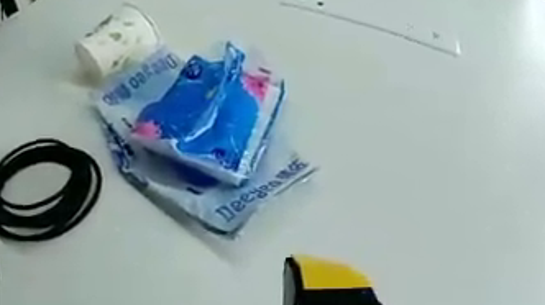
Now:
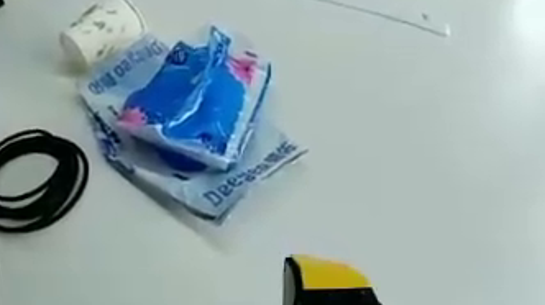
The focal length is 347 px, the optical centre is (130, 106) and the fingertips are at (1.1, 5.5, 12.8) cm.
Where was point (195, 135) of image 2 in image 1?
[209, 150]
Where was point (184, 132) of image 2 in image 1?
[199, 147]
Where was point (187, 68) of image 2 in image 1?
[202, 82]
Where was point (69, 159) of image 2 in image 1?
[82, 170]
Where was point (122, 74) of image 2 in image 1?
[136, 86]
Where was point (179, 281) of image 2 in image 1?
[190, 293]
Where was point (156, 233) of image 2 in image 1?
[167, 245]
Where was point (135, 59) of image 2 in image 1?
[150, 72]
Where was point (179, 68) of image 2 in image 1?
[193, 82]
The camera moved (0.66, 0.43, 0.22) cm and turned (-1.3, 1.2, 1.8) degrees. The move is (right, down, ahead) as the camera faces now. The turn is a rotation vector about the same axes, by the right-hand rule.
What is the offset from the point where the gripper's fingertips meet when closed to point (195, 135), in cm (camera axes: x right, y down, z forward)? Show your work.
In image 1: (209, 150)
Lens distortion: small
Corrected for the turn = (209, 150) rotated by (1.3, -1.2, -1.8) degrees = (202, 139)
Shift in x = 202 - 195 = 7 px, too small to triangulate
Estimated depth ~ 26.2 cm
Right of the camera = (x - centre x) * depth / focal length = (195 - 130) * 26.2 / 347 = 4.9 cm
Down from the camera = (y - centre y) * depth / focal length = (135 - 106) * 26.2 / 347 = 2.2 cm
From the fingertips = (right, down, depth) - fingertips = (4.9, 2.2, 26.2) - (1.1, 5.5, 12.8) = (3.8, -3.3, 13.4) cm
If I closed now, would that point be between the fingertips? no
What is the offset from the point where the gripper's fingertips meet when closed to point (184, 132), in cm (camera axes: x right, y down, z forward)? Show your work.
In image 1: (199, 147)
Lens distortion: small
Corrected for the turn = (199, 147) rotated by (1.3, -1.2, -1.8) degrees = (192, 137)
Shift in x = 192 - 184 = 8 px, too small to triangulate
Estimated depth ~ 26.2 cm
Right of the camera = (x - centre x) * depth / focal length = (184 - 130) * 26.2 / 347 = 4.1 cm
Down from the camera = (y - centre y) * depth / focal length = (132 - 106) * 26.2 / 347 = 2.0 cm
From the fingertips = (right, down, depth) - fingertips = (4.1, 2.0, 26.2) - (1.1, 5.5, 12.8) = (3.0, -3.5, 13.4) cm
If I closed now, would that point be between the fingertips? no
